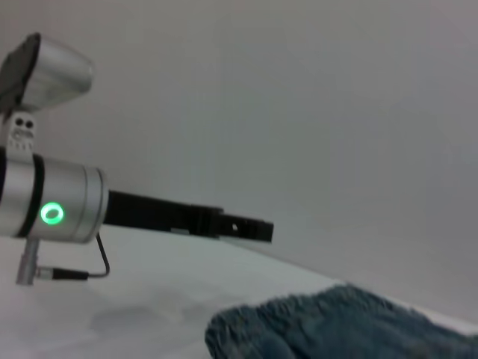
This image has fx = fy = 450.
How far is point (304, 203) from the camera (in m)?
0.568
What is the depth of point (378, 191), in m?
0.491
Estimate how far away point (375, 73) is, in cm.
48.5
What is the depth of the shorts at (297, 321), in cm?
41.2
